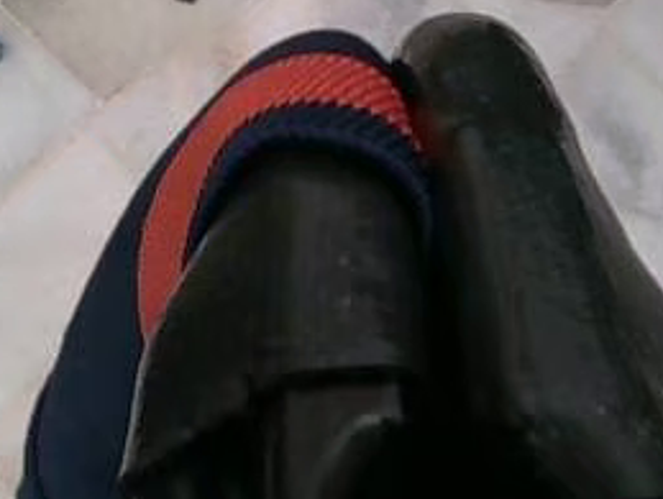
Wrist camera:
Input: Depth-wise, the red collar seen at (280, 131) or pixel (188, 65): which comes first?
A) the red collar seen at (280, 131)
B) pixel (188, 65)
Output: A) the red collar seen at (280, 131)
Input: How far away does pixel (65, 136) sit from the point where this was shot?
A) 22 inches
B) 38 inches
C) 12 inches
Output: B) 38 inches
Input: Which has the larger distance to the camera, pixel (44, 198) or pixel (418, 205)?
A) pixel (44, 198)
B) pixel (418, 205)
Output: A) pixel (44, 198)
Input: Q: distance between pixel (252, 8) and the red collar seen at (280, 131)?
A) 18 inches
B) 39 inches
C) 8 inches
D) 83 inches
Output: B) 39 inches
Input: How far into the scene is pixel (252, 8), counting from the camera?
A) 26 inches
B) 40 inches
Output: B) 40 inches
